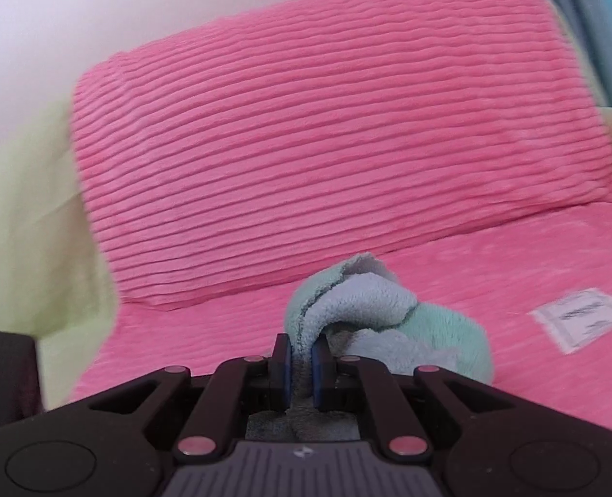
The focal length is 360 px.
Is the point at (310,458) in front of the cloth located at (373,328), as seen from the camera?
(1) No (2) Yes
2

Is the point at (476,492) in front of the point at (134,396), as seen from the camera?
(1) No (2) Yes
2

Estimate depth: the point at (524,105).
(1) 16.5 inches (2) 8.1 inches
1

The point at (235,182) closer than 40 inches to the lens?
(1) Yes (2) No
1

What's the camera depth reading for the point at (183,246)?
(1) 18.5 inches (2) 8.3 inches (3) 12.4 inches
1

How much distance separates the camera from the point at (260,299)?
(1) 17.6 inches (2) 10.0 inches
1

What distance separates the point at (134,396) from the cloth located at (373,328)?
(1) 7.1 inches (2) 3.9 inches
2

